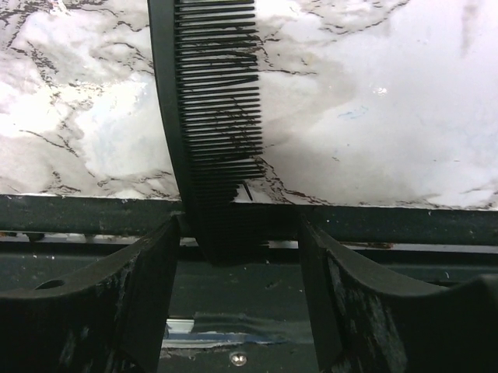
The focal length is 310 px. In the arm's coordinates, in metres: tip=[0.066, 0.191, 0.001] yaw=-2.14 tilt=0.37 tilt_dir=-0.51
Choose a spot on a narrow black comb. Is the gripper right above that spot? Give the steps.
Narrow black comb: pixel (205, 44)
Going straight down, the gripper lands at: (238, 228)
Error right in the image ≈ -0.008 m
Error up in the image ≈ 0.083 m
Image right, in the arm's axes = (cos(yaw), sin(yaw)) = (cos(-2.14), sin(-2.14)) = (-0.539, -0.842)
Image up, in the arm's axes = (-sin(yaw), cos(yaw)) = (0.842, -0.539)
Move = error right × image right + error up × image up = -0.008 × (-0.539, -0.842) + 0.083 × (0.842, -0.539) = (0.074, -0.038) m
Target = tip + move = (0.066, 0.191) + (0.074, -0.038) = (0.140, 0.153) m
Distance to move = √(0.074² + (-0.038)²) = 0.083 m
Lined up (within 0.02 m)? 0.083 ≥ 0.02, so no
